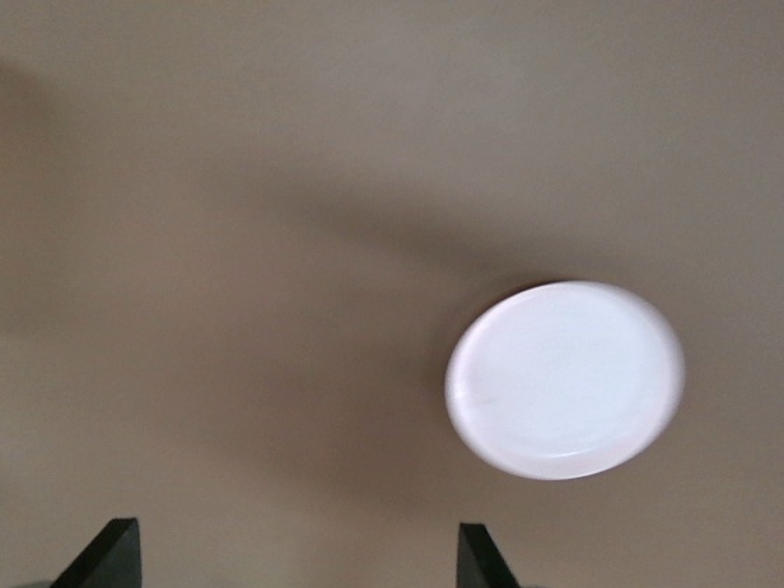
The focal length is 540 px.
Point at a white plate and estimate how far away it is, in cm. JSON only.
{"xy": [564, 381], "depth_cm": 47.8}
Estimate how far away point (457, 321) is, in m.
0.478
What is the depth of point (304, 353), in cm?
51.2
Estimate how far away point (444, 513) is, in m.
0.547
